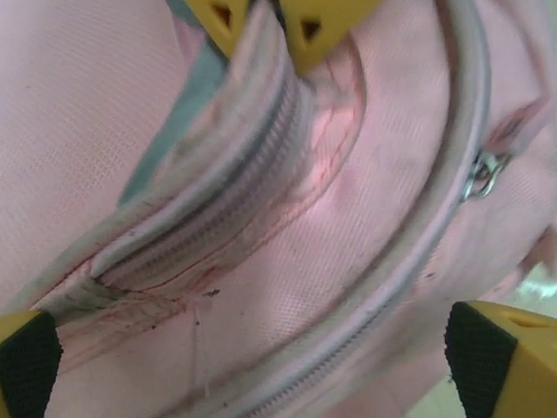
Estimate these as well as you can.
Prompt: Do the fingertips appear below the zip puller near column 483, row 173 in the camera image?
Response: yes

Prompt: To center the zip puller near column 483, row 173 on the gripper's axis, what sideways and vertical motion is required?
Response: right 5.2 cm and up 2.8 cm

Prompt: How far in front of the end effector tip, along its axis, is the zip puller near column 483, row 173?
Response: 1.6 cm

